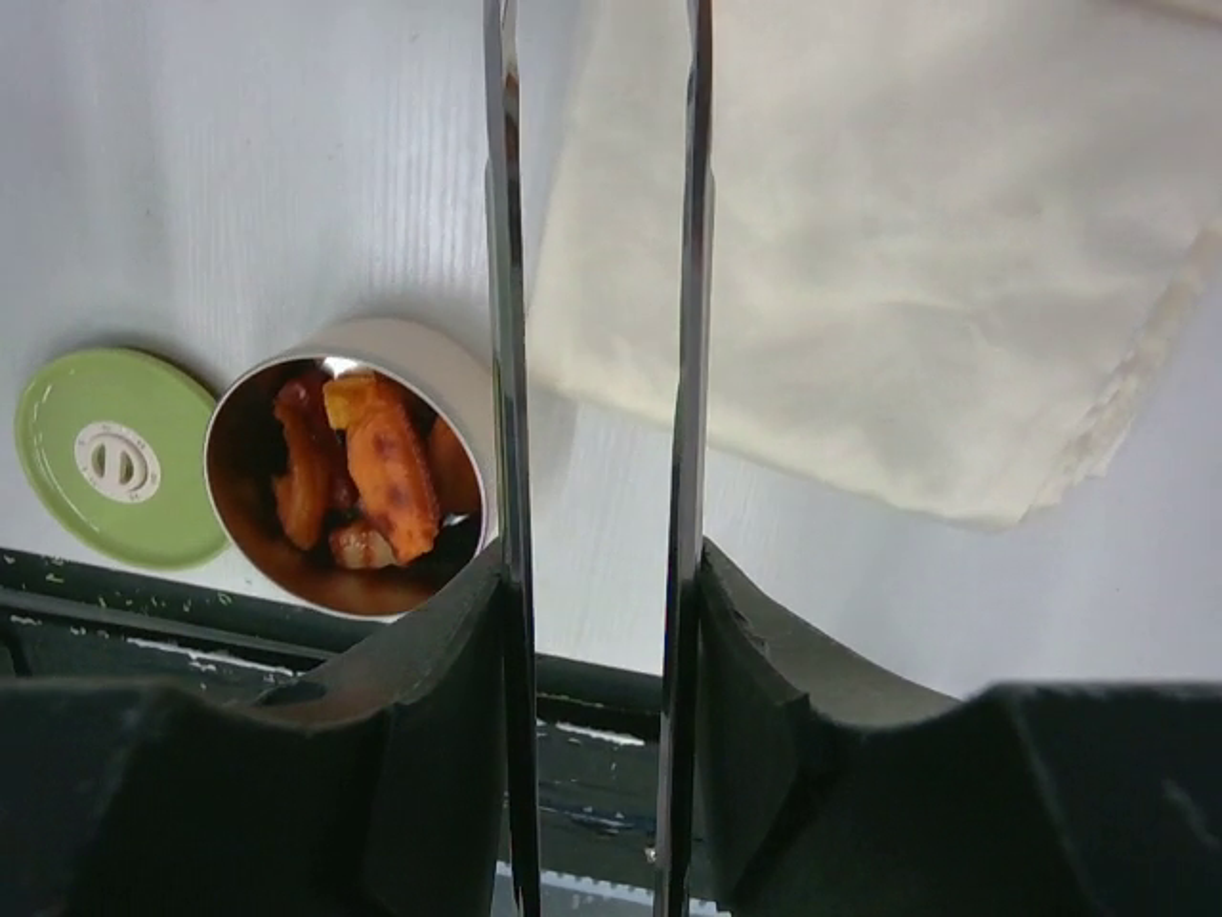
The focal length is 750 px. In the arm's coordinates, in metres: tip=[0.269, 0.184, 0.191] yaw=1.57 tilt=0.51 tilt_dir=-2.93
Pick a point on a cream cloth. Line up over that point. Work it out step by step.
Cream cloth: at (965, 239)
Spot straight below the gripper: (652, 349)
Gap right in the image ≈ 0.113 m
Gap up in the image ≈ 0.045 m
Image right, in the arm's axes = (cos(yaw), sin(yaw)) = (cos(1.57), sin(1.57)) = (0.001, 1.000)
Image up, in the arm's axes = (-sin(yaw), cos(yaw)) = (-1.000, 0.001)
Move = gap right * image right + gap up * image up = 0.113 * (0.001, 1.000) + 0.045 * (-1.000, 0.001) = (-0.045, 0.113) m
Goal = tip + move = (0.269, 0.184) + (-0.045, 0.113) = (0.224, 0.297) m
Distance to move = sqrt((-0.045)^2 + 0.113^2) = 0.122 m
Lined up already (within 0.02 m)? 0.122 >= 0.02, so no
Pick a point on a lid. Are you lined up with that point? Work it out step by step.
Lid: at (111, 421)
Spot straight below the gripper: (652, 349)
Gap right in the image ≈ -0.254 m
Gap up in the image ≈ -0.043 m
Image right, in the arm's axes = (cos(yaw), sin(yaw)) = (cos(1.57), sin(1.57)) = (0.001, 1.000)
Image up, in the arm's axes = (-sin(yaw), cos(yaw)) = (-1.000, 0.001)
Move = gap right * image right + gap up * image up = -0.254 * (0.001, 1.000) + (-0.043) * (-1.000, 0.001) = (0.043, -0.254) m
Goal = tip + move = (0.269, 0.184) + (0.043, -0.254) = (0.312, -0.070) m
Distance to move = sqrt(0.043^2 + (-0.254)^2) = 0.258 m
Lined up (within 0.02 m)? 0.258 >= 0.02, so no
